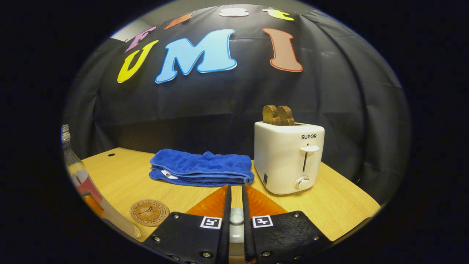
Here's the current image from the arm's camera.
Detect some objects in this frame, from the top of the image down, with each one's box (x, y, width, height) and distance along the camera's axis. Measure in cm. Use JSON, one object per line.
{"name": "brown bread slice", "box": [262, 105, 19, 20], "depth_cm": 27.9}
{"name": "brown bread slice", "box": [277, 106, 18, 19], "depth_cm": 27.3}
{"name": "white toaster", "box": [254, 121, 71, 73], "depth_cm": 19.3}
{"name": "blue towel", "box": [149, 149, 105, 38], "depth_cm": 30.2}

